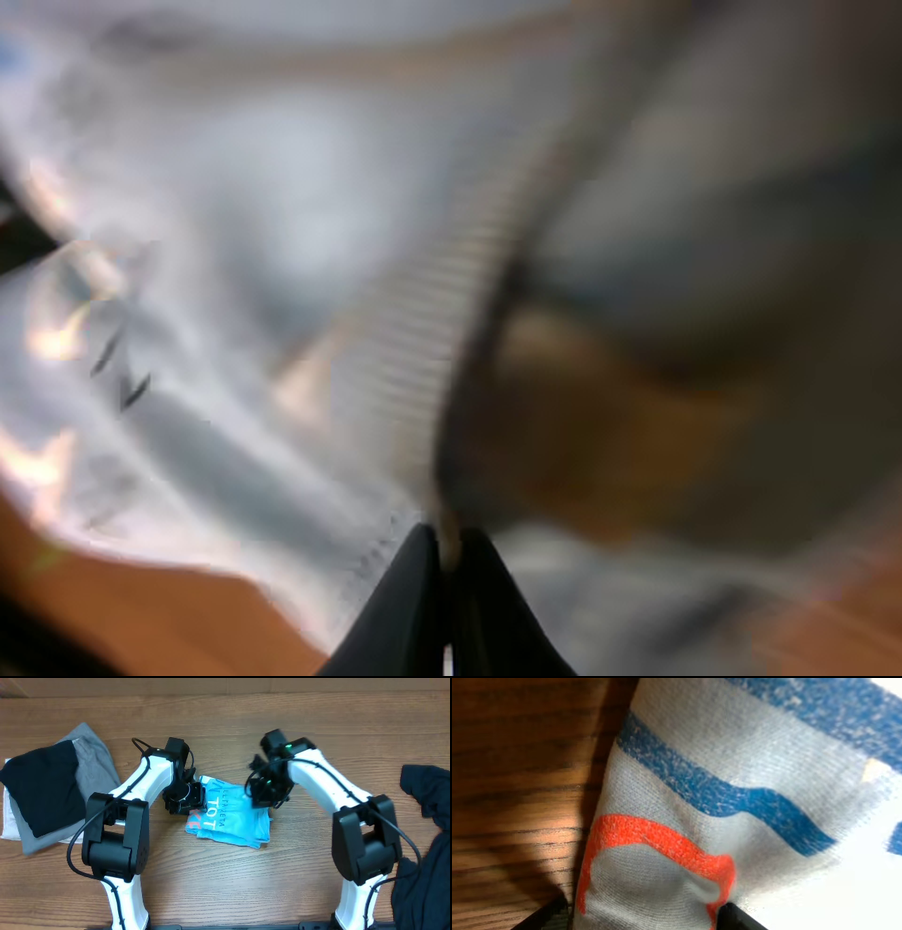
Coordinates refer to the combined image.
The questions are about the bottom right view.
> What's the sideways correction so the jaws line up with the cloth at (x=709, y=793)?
It comes to 1.7cm right.
